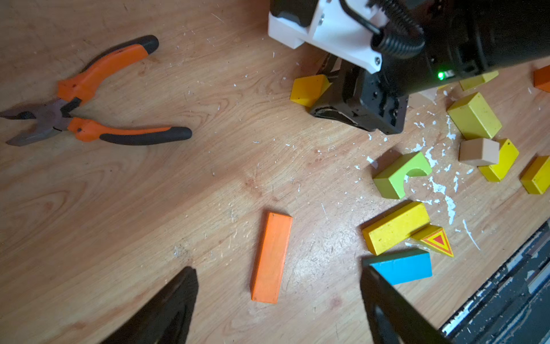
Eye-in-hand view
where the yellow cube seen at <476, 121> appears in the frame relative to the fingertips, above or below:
above
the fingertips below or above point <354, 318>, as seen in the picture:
above
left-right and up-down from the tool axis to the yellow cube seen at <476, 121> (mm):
right by 277, up by 20
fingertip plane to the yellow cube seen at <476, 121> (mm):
203
